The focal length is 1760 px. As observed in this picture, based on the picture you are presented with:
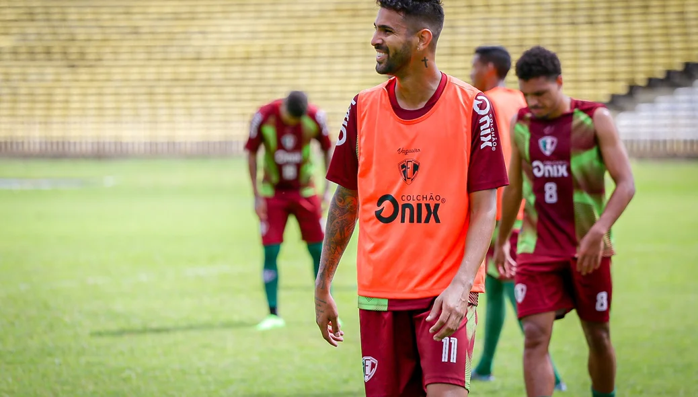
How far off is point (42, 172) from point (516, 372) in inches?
1968

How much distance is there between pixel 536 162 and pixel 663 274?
41.9ft

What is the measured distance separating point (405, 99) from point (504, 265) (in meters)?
4.04

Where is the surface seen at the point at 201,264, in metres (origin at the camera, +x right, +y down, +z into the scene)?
(-2.15, 0.96, 25.59)

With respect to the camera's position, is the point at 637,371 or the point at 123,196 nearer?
the point at 637,371

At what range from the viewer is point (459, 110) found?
7074 millimetres

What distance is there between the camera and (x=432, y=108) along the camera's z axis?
7.10 m

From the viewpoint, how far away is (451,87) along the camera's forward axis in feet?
23.6

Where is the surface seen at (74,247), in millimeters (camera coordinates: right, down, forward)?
(-4492, 808, 28719)

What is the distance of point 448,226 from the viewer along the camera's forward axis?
704cm

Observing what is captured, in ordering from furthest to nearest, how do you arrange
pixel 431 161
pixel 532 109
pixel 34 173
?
pixel 34 173 > pixel 532 109 > pixel 431 161

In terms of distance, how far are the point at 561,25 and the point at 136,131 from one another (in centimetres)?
1918

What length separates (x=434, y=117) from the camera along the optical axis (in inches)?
279

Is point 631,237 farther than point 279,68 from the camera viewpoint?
No

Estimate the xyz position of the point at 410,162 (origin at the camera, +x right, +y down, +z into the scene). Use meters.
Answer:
(0.25, -0.15, 7.11)

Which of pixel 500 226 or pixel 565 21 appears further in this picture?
pixel 565 21

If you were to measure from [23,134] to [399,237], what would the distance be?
7156 centimetres

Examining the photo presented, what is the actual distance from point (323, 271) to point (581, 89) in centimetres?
6386

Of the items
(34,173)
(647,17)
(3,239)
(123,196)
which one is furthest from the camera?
(647,17)

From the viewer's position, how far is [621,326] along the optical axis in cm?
1716

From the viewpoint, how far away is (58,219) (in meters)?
36.7

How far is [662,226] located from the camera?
1309 inches

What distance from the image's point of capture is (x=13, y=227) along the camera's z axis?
3391 cm
